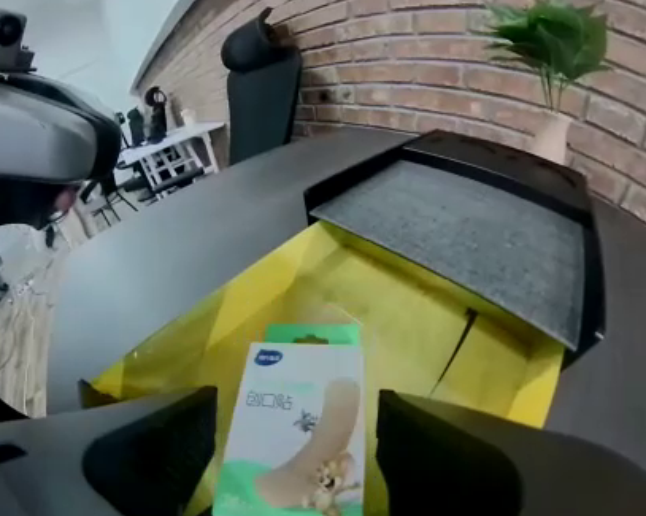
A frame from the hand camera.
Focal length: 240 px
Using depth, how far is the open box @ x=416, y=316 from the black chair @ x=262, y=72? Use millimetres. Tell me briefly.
Approximately 885 millimetres.
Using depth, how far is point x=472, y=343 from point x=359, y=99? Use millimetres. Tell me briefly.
Approximately 707 millimetres.
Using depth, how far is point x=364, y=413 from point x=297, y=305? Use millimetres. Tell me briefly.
Approximately 98 millimetres.
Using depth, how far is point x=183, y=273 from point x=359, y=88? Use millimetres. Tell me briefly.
Approximately 676 millimetres.
